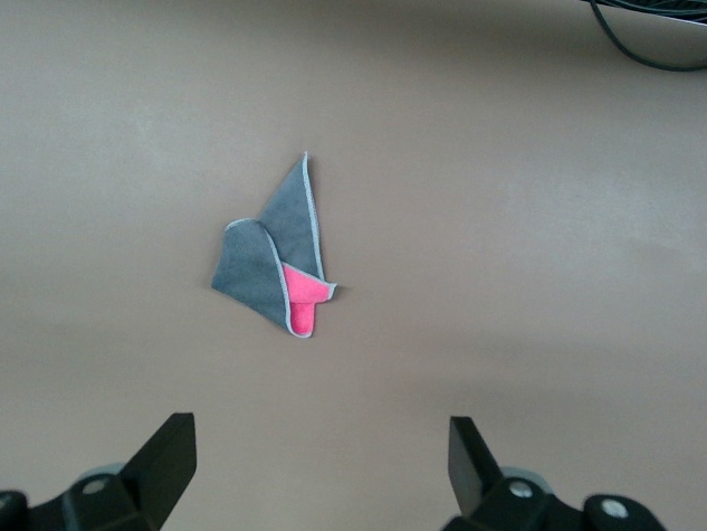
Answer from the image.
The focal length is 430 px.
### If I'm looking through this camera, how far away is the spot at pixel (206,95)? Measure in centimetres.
55.4 centimetres

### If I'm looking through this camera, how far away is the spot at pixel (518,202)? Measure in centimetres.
57.7 centimetres

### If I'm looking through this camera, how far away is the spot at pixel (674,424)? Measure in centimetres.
61.2 centimetres

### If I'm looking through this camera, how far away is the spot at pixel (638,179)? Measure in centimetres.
57.9 centimetres

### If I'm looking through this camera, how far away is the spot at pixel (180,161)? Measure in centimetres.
56.1 centimetres

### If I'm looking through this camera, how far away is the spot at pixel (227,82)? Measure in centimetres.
55.3 centimetres

